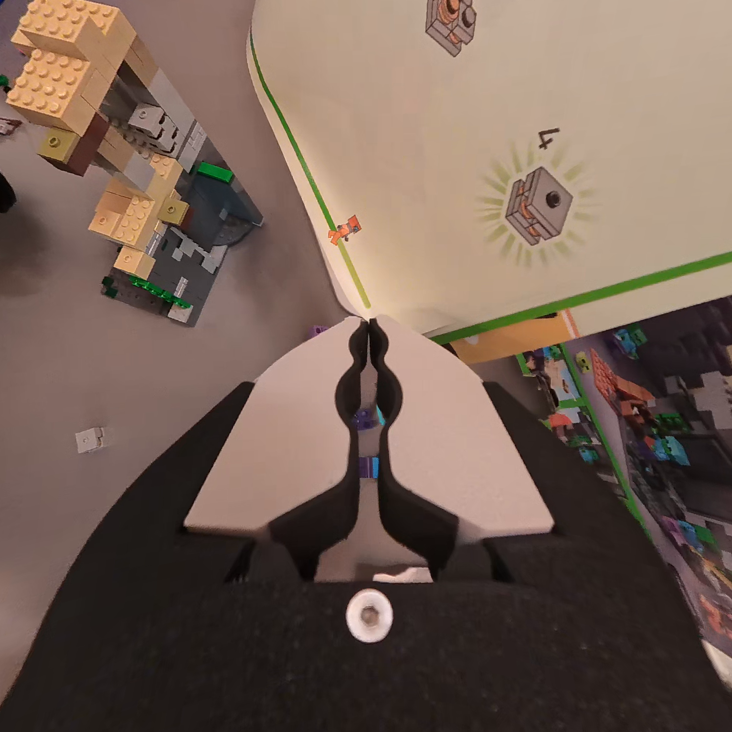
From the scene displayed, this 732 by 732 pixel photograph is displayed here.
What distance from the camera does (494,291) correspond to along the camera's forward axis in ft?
0.348

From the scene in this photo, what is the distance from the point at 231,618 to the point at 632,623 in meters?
0.053

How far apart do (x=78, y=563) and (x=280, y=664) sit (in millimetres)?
37

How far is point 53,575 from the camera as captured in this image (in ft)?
1.049

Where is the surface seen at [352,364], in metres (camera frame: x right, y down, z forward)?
(-0.003, -0.001, 0.101)

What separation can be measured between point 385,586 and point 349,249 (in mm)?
109

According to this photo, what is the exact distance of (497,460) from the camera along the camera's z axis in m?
0.076

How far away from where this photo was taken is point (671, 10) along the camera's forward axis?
6.3 centimetres

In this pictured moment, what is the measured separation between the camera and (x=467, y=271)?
11.0 cm

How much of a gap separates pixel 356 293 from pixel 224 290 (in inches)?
9.18

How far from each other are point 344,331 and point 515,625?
82 millimetres

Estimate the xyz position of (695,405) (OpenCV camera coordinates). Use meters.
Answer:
(0.138, 0.015, 0.160)

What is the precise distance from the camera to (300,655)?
48 mm

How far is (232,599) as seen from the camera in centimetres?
5.3

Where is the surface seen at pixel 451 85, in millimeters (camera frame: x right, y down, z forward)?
(21, -71, 92)

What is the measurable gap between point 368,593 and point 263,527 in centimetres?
2.1

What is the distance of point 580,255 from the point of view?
8.7cm

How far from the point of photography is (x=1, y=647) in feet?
1.039
